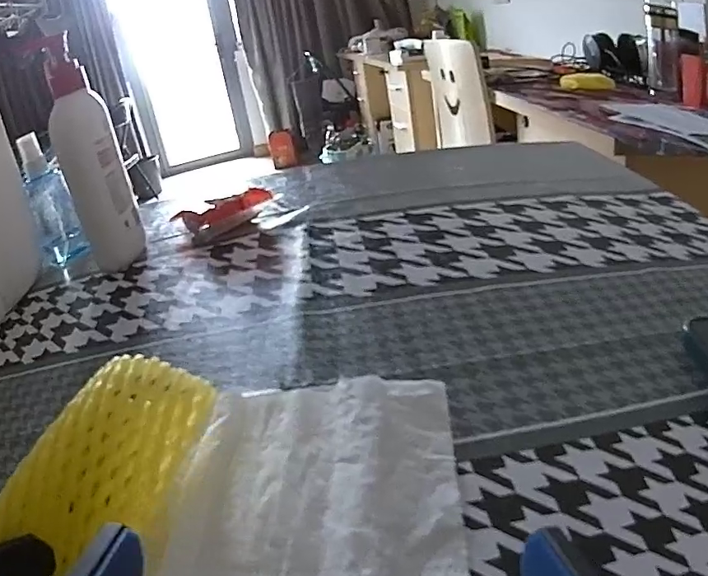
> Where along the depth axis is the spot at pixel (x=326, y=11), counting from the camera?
331.3 cm or so.
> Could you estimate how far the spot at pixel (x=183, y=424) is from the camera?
The depth is 16.6 cm.
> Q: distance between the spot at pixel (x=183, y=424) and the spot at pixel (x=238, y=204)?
Close to 24.1 cm.
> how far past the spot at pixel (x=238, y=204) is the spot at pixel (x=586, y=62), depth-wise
84.4 cm farther.
